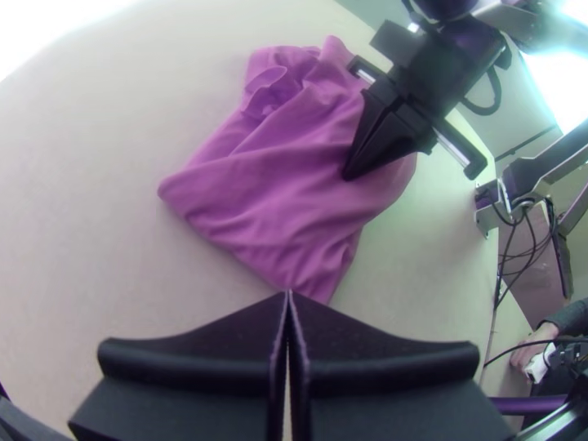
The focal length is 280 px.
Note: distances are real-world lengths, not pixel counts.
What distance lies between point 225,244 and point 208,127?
118 millimetres

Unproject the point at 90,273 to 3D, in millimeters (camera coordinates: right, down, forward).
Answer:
(-147, 38, 163)

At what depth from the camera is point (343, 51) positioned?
30.2 centimetres

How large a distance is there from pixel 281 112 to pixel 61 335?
262 millimetres

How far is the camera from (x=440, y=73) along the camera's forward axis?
170 mm

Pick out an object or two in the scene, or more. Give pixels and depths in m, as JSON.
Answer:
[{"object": "shirt", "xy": [266, 197], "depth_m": 0.209}]

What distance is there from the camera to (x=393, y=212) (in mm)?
322

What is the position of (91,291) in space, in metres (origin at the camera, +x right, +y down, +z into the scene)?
(-0.145, 0.051, 0.159)

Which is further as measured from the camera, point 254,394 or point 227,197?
point 227,197

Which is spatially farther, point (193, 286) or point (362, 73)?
point (362, 73)

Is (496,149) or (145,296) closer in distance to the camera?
(145,296)

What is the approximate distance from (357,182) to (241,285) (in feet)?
0.444

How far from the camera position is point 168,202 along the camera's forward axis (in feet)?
0.621

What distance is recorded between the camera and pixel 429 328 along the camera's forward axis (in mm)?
296

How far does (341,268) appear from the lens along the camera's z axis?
0.766ft

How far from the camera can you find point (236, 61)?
0.947 ft

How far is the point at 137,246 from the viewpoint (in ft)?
0.612

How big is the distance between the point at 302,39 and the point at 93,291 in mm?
414
